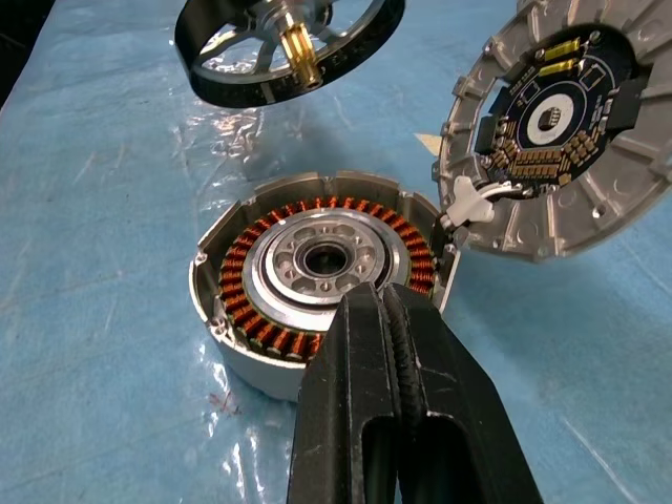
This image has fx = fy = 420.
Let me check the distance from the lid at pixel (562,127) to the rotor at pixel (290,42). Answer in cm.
approximately 9.6 centimeters

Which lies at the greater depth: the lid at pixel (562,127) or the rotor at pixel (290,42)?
the rotor

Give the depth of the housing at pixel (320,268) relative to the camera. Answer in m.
approximately 0.155 meters

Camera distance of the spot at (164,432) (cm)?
approximately 14.1 centimeters

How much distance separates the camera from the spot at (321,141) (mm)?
approximately 261 millimeters

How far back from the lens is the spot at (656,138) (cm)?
approximately 9.6 centimeters

